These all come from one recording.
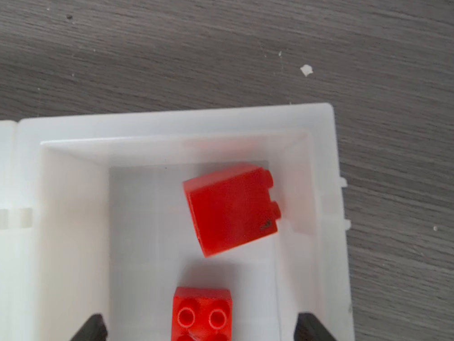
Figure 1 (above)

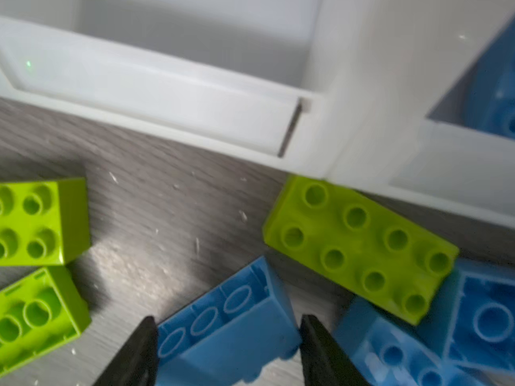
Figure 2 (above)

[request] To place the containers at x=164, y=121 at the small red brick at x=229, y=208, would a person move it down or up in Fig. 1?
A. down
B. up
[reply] A
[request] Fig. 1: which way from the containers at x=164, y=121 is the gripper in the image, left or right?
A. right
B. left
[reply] A
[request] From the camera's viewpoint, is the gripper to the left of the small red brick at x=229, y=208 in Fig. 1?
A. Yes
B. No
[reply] A
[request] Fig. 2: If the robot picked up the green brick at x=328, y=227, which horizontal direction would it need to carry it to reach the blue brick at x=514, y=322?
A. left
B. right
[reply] B
